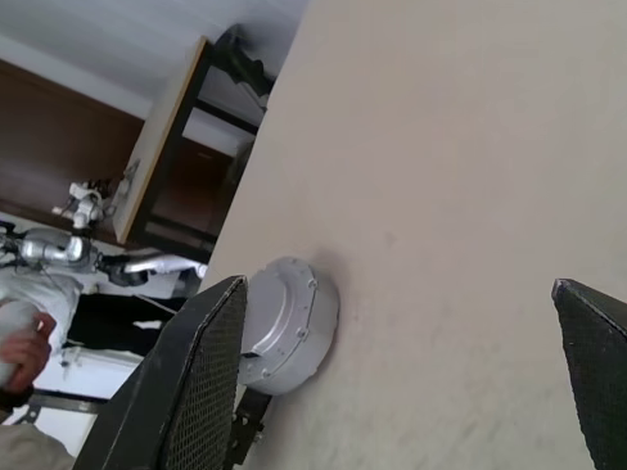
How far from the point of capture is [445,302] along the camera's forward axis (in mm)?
250

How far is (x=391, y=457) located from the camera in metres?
0.25

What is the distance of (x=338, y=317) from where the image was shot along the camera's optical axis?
335 mm

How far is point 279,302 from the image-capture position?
32.9 centimetres

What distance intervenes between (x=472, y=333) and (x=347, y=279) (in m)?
0.12

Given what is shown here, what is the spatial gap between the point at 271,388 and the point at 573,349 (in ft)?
0.87

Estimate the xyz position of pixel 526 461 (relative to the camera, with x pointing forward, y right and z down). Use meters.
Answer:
(0.185, 0.079, 0.084)

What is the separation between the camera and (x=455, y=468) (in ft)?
0.70

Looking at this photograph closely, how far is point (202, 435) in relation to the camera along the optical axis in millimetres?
79

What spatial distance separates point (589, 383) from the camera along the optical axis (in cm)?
8.9

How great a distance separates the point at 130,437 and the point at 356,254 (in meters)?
0.28

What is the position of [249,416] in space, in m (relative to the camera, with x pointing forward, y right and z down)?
(0.359, -0.043, 0.125)

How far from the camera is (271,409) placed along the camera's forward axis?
378mm

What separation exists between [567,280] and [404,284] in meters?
0.18

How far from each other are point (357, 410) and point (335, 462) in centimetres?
3.3

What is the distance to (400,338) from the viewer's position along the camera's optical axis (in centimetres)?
27.3

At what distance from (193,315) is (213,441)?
2.0 cm

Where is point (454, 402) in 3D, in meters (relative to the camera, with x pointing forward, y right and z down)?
(0.225, 0.063, 0.074)
